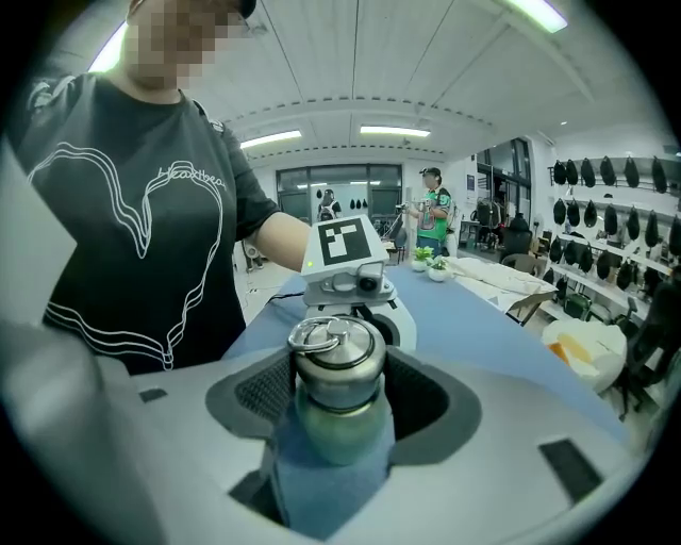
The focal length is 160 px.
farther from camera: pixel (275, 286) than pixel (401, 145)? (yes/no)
No

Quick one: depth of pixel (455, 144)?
2.61 m

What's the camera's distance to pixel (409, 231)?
2.93 m

